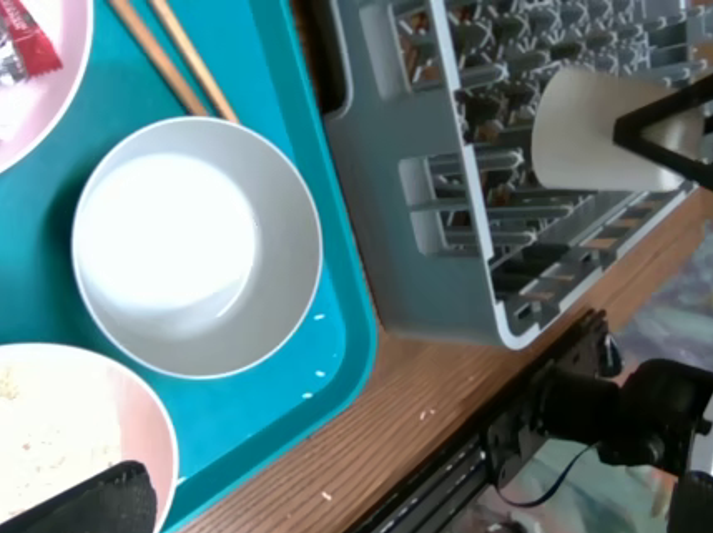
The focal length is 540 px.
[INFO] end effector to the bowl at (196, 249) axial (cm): 20
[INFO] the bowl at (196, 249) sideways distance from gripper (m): 0.11 to the left
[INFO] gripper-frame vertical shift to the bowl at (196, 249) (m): 0.03 down
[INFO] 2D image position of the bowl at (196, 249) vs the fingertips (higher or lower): higher
